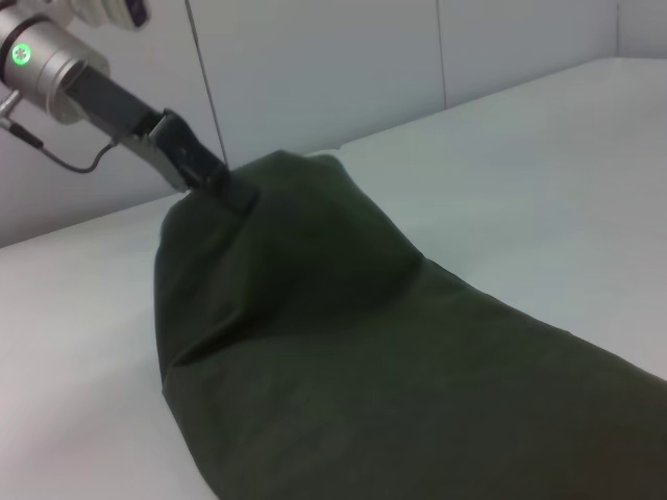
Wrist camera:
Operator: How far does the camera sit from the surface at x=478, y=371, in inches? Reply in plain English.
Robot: Its depth is about 15.0 inches.
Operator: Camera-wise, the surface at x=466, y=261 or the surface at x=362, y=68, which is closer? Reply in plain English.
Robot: The surface at x=466, y=261 is nearer the lens.
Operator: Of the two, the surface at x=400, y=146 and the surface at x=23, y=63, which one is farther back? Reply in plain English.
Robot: The surface at x=400, y=146 is deeper.
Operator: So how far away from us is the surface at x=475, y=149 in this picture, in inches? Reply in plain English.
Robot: Roughly 31.6 inches from the viewpoint.
